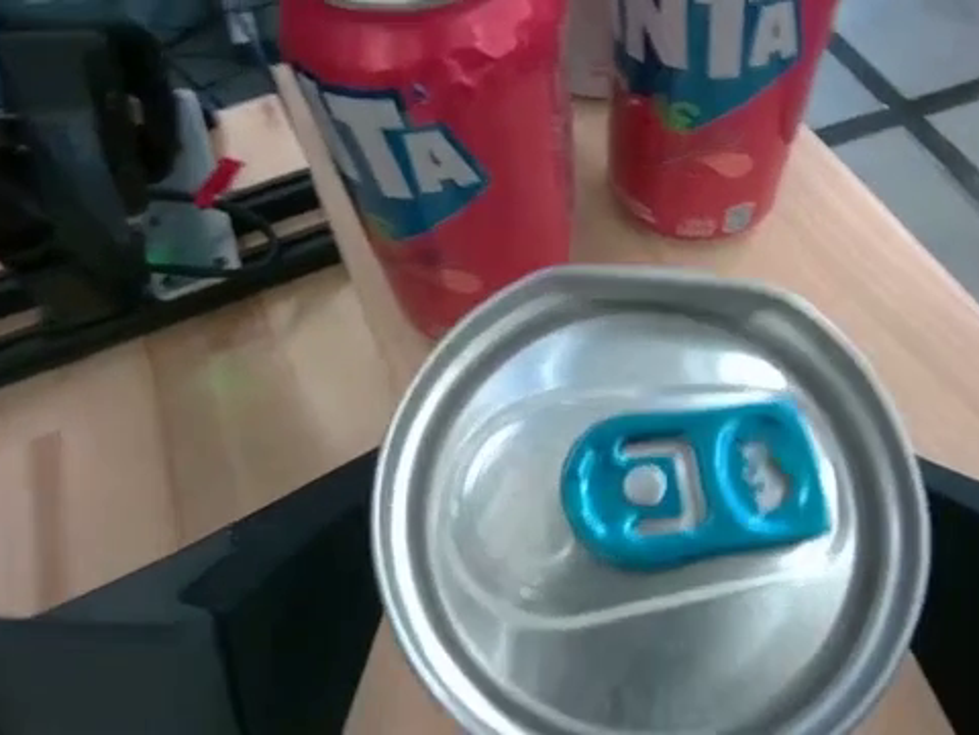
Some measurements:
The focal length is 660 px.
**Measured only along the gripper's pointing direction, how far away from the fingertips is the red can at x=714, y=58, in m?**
approx. 0.095 meters

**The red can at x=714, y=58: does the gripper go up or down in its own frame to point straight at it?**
up

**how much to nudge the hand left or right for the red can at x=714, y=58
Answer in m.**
right: 0.026 meters

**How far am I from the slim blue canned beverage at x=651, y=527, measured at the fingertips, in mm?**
approx. 44 millimeters

